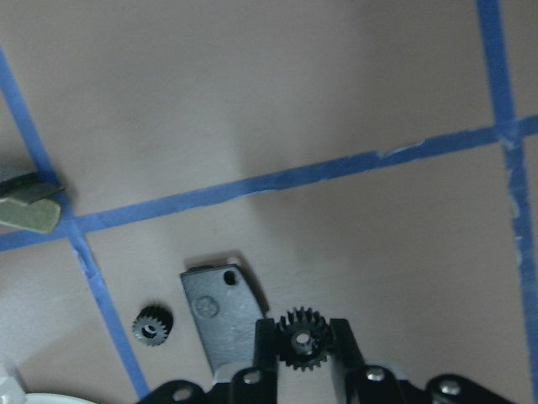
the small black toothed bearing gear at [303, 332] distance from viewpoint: 0.15 meters
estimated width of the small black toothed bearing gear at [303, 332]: 0.02 meters
